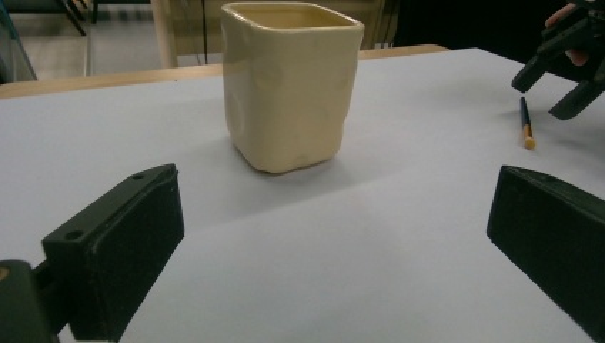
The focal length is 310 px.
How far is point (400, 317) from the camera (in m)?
0.17
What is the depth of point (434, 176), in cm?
27.1
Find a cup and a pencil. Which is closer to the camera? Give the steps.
Cup: pixel (290, 40), depth: about 18.2 cm
Pencil: pixel (525, 123), depth: about 35.8 cm
Depths: 18.2 < 35.8
Closer: cup
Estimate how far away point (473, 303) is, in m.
0.18
